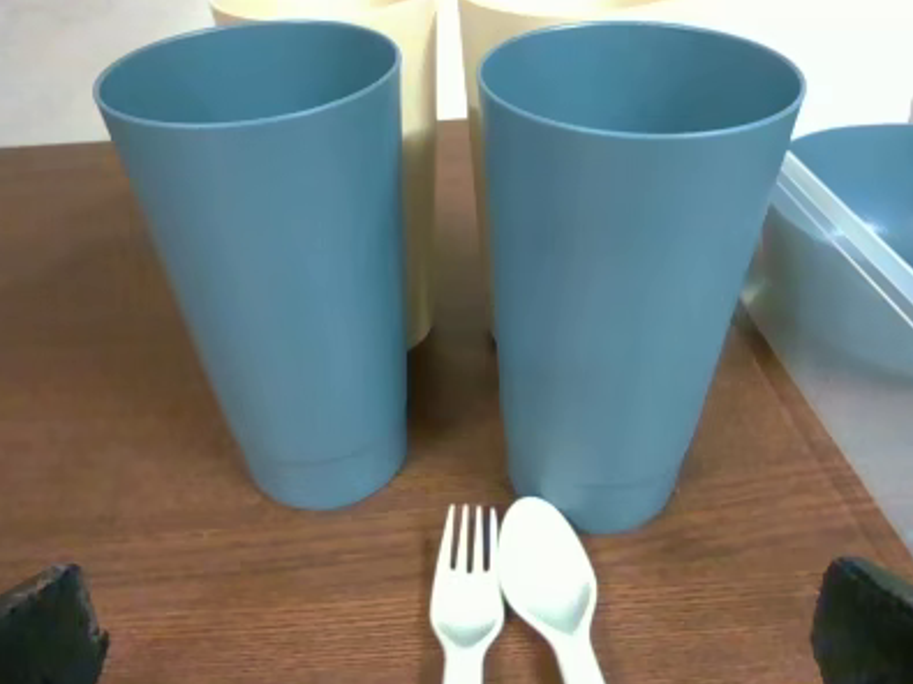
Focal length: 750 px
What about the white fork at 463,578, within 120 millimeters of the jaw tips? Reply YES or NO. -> NO.
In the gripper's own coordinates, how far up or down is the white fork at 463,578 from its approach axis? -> 124 millimeters down.
